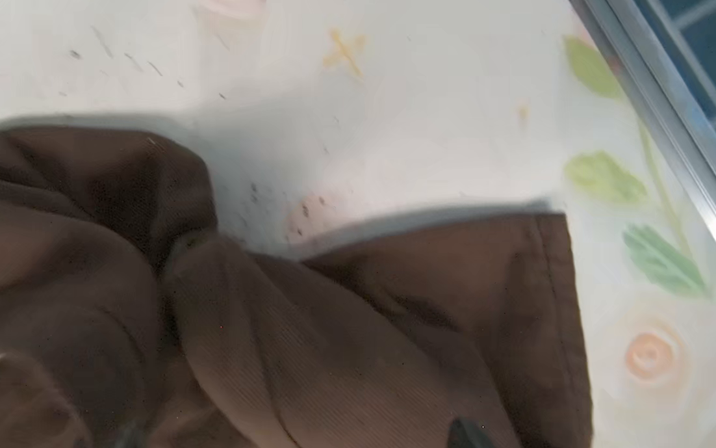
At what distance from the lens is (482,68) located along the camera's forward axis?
23.7 centimetres

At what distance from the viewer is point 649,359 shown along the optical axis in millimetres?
244

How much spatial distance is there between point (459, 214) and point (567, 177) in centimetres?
5.9

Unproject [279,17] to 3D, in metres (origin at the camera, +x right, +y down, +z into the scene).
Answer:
(-0.042, -0.102, 0.220)

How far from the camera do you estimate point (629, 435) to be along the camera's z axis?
24.1 centimetres

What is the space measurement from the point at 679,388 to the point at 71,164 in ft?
1.025

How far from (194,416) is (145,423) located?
22mm

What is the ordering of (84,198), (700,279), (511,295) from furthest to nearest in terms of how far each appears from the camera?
(700,279)
(511,295)
(84,198)

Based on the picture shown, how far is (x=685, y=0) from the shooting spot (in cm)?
28.2

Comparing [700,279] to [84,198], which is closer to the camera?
[84,198]

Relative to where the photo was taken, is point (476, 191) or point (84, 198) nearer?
point (84, 198)

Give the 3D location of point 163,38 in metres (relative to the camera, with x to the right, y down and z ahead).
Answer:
(-0.102, -0.090, 0.209)

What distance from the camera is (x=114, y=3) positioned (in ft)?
0.674

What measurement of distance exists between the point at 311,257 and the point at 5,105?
173 millimetres

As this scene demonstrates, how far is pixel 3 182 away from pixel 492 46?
25.3 centimetres

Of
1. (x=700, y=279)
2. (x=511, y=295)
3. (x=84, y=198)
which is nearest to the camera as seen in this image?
(x=84, y=198)

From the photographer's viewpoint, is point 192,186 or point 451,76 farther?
point 451,76

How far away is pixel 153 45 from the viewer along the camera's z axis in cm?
20.8

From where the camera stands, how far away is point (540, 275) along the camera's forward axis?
228 mm

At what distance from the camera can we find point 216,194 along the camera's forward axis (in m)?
0.211

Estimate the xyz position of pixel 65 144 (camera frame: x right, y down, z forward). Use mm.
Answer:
(-143, -36, 192)

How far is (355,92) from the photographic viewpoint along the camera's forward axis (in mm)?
225

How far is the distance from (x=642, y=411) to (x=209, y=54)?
0.880 ft
